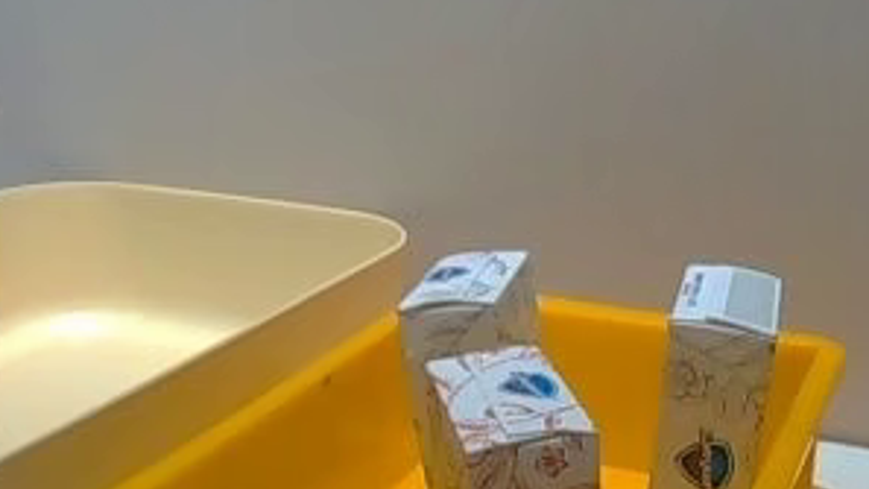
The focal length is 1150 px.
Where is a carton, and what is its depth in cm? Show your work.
Pixel: (724, 326)
Edge pixels: (661, 417), (759, 430)
Span in the image = sqrt((759 - 661)^2 + (430 - 417)^2) = 99 px
Physical span: about 3.3 cm
Distance = focal length * physical span / span in the image = 1150 * 3.3 / 99 = 38.3 cm
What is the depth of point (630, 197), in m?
0.53
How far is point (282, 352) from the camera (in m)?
0.45
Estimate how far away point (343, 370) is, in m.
0.42
